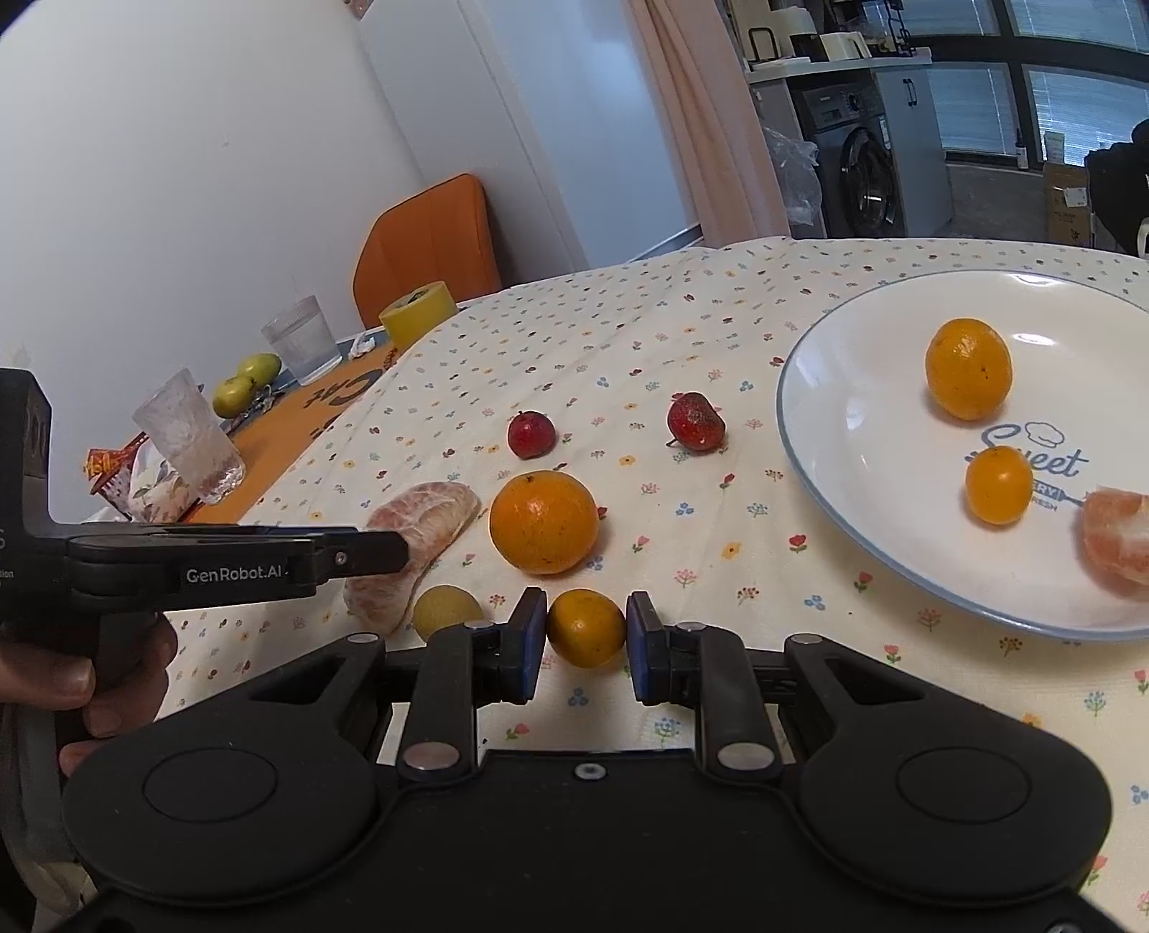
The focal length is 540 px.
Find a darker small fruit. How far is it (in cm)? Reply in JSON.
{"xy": [696, 425], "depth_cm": 22.8}
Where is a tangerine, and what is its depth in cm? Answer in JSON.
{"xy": [544, 516], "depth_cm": 19.8}
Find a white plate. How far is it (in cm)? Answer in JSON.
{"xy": [867, 442], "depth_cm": 19.0}
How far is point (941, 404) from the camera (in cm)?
18.4
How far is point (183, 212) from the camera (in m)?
0.875
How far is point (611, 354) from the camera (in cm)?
33.2
